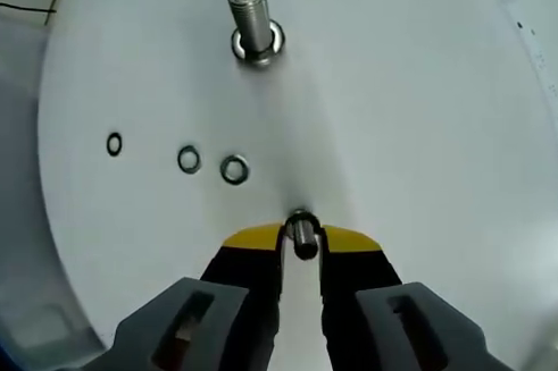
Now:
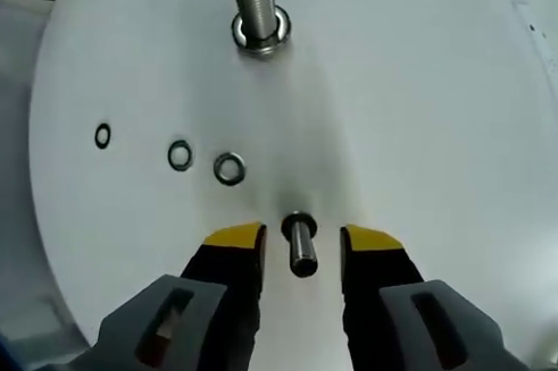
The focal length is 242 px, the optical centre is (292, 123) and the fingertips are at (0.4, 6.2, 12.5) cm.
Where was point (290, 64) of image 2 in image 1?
[285, 72]
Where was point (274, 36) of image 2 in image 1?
[270, 49]
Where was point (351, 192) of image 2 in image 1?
[344, 190]
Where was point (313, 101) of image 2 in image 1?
[307, 106]
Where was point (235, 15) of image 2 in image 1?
[234, 30]
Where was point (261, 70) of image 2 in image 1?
[259, 80]
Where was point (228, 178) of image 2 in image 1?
[233, 178]
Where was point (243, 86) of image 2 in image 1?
[243, 95]
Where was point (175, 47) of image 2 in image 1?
[178, 59]
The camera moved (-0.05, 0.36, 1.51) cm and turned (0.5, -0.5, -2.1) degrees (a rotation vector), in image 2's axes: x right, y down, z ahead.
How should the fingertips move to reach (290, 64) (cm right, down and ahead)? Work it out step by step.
Same point in image 1: (285, 72)
Lens distortion: too large to triangulate
Depth ~ 14.7 cm
Right of the camera = (x - centre x) * depth / focal length = (290 - 292) * 14.7 / 242 = -0.1 cm
Down from the camera = (y - centre y) * depth / focal length = (64 - 123) * 14.7 / 242 = -3.6 cm
Offset = (right, down, depth) - fingertips = (-0.1, -3.6, 14.7) - (0.4, 6.2, 12.5) = (-0.5, -9.8, 2.2) cm
Would closing now pinch that exact spot? no
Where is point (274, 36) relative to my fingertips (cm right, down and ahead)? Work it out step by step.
Same point in image 1: (270, 49)
Lens distortion: small
With the camera's turn undone = (270, 49) rotated by (-0.5, 0.5, 2.1) degrees = (275, 51)
Shift in y = 51 - 36 = 15 px
Pixels from centre = 51 - 123 = -72 px
Depth = (focal length * move down - pixels from centre * move ahead) / shift = (242 * 0.36 - (-72) * 1.51) / 15 = (87.12 - (-108.72)) / 15 = 195.84 / 15 = 13.1 cm
Right of the camera ~ -1.0 cm
Down from the camera ~ -4.9 cm
Offset = (right, down, depth) - fingertips = (-1.0, -4.9, 13.1) - (0.4, 6.2, 12.5) = (-1.4, -11.1, 0.6) cm
Would closing now pinch that exact spot? no
